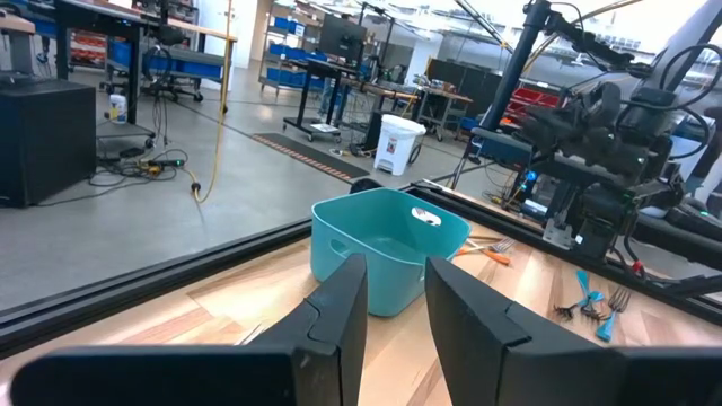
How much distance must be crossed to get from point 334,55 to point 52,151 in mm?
3277

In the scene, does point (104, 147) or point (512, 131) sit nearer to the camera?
point (512, 131)

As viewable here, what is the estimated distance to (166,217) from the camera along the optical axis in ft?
7.356

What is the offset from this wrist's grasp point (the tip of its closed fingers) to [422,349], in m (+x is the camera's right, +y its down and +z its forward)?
(0.047, 0.120, 0.248)

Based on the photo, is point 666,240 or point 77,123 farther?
point 77,123

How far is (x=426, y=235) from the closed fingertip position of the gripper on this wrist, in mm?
438

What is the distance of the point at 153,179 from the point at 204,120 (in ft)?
7.105

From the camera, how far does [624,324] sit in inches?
19.96

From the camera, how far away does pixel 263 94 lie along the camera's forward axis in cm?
628.5

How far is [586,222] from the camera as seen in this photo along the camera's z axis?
0.678 m

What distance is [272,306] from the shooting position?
362 mm

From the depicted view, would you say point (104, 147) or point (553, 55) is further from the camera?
point (553, 55)

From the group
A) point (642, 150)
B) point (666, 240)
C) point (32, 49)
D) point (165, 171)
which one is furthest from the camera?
point (165, 171)

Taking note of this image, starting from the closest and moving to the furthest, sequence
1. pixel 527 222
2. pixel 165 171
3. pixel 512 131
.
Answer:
pixel 527 222, pixel 512 131, pixel 165 171

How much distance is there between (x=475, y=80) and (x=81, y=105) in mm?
4640

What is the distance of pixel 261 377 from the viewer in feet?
0.115

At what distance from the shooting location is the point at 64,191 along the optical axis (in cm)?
220.6

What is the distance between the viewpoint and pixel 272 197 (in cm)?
293.7

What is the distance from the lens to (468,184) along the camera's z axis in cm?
413.0

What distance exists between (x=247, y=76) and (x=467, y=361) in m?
6.803

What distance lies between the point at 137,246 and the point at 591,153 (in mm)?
2039

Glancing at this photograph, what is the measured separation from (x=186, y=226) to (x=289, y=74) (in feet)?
12.401

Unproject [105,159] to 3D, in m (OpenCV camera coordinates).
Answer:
(-1.911, -0.351, 2.674)

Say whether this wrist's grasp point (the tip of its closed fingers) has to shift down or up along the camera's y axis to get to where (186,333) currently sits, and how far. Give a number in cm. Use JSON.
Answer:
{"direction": "down", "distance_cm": 8.6}

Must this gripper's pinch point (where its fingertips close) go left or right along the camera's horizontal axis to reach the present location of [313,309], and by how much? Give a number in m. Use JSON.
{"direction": "left", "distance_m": 0.020}

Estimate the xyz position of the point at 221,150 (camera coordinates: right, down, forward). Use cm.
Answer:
(-145.1, -57.6, 371.4)

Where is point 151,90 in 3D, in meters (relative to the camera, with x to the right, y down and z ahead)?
(-2.686, -1.471, 4.582)
